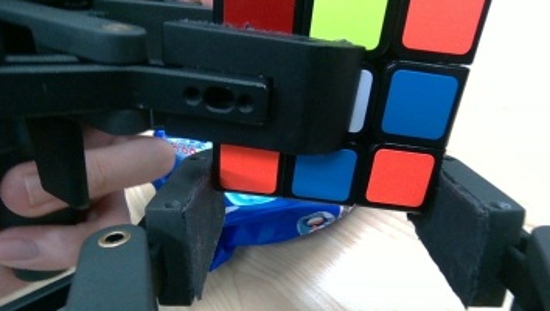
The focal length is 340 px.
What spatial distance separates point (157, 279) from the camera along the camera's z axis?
79 mm

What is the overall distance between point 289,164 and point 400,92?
1.26 inches

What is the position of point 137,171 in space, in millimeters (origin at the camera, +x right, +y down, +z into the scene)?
(-51, 6, 128)

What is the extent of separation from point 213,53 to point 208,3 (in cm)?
9.6

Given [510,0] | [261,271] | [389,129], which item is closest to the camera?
[389,129]

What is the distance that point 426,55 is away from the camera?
7.4 cm

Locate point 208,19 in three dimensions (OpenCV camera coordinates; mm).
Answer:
(-21, -43, 108)

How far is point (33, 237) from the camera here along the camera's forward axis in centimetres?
10.8

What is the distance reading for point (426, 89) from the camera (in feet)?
0.251

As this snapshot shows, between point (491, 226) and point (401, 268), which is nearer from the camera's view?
point (491, 226)

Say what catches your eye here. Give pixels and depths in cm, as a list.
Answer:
- cube [420,104]: 7.8 cm

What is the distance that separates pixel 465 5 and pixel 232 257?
0.592ft

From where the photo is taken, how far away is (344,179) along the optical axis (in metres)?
0.088

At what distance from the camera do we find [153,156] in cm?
13.2

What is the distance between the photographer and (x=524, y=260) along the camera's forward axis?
7.1 cm

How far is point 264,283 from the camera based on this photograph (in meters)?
0.190

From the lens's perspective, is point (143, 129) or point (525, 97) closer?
point (143, 129)

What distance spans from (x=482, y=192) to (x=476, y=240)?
0.039 ft
